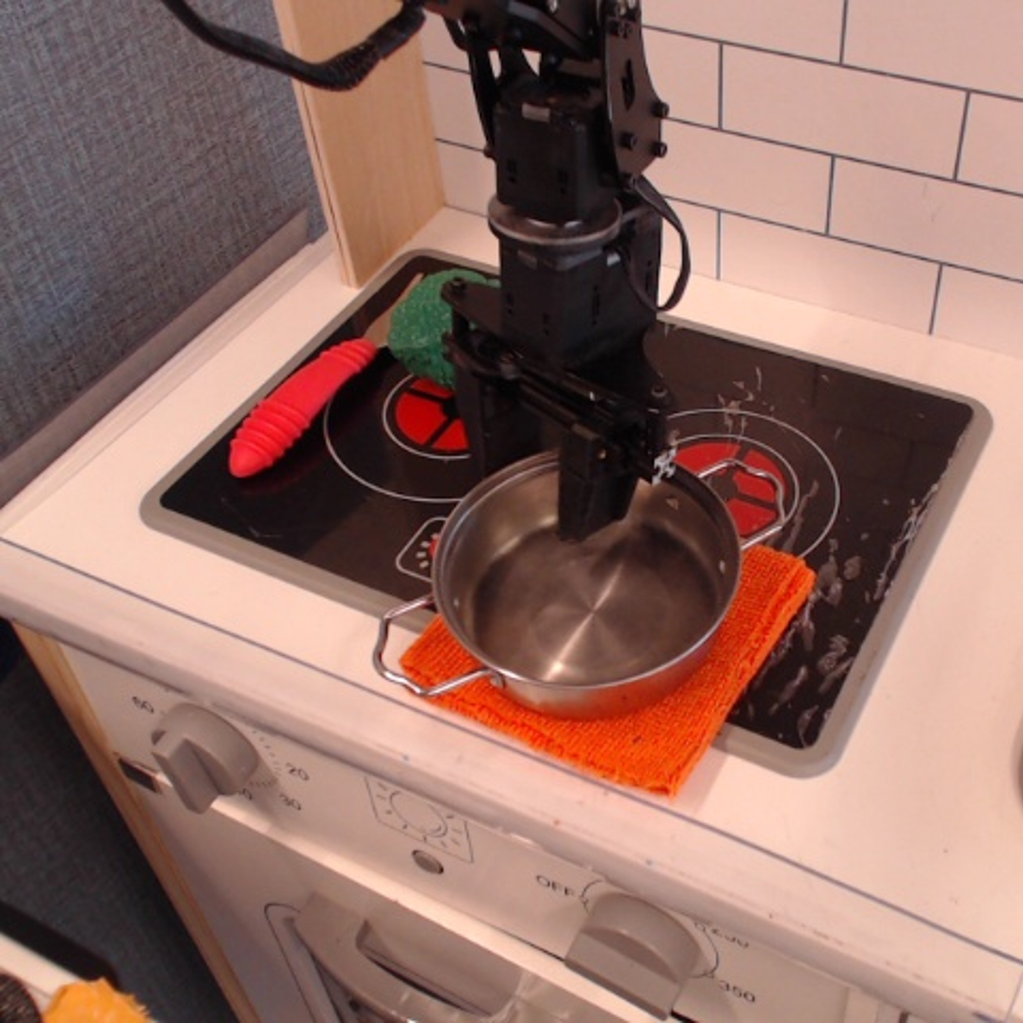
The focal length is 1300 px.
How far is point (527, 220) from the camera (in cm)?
37.6
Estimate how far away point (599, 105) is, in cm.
36.2
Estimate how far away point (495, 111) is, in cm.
36.2
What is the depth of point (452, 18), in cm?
32.9
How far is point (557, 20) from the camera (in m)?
0.317
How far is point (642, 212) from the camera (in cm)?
39.4
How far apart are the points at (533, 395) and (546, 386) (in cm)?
0.5
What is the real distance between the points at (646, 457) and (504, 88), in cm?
11.4
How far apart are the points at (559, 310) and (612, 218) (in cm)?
3.1
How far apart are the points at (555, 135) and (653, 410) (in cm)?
8.3
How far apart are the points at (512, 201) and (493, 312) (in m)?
0.055
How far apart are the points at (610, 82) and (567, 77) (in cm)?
3.6
